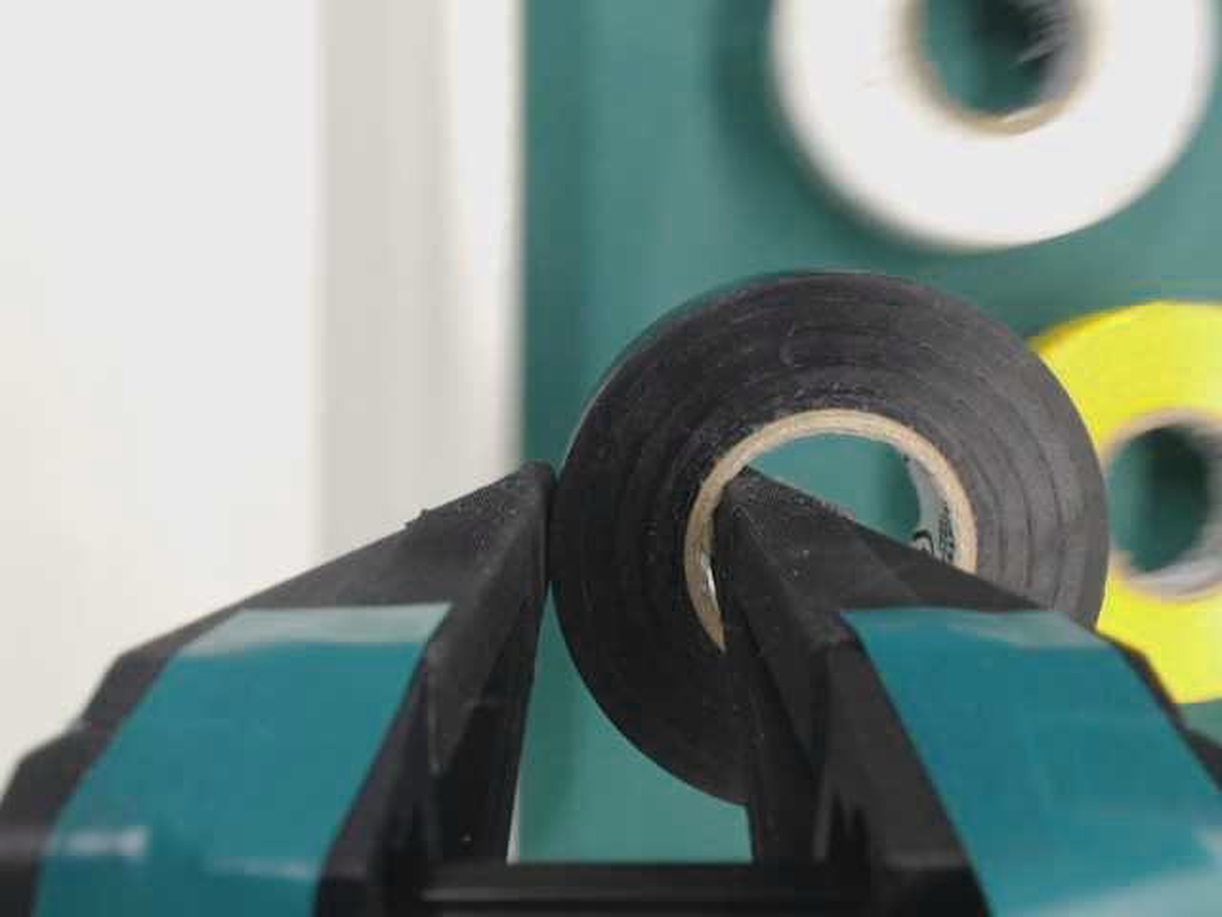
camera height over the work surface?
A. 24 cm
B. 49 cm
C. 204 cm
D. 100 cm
A.

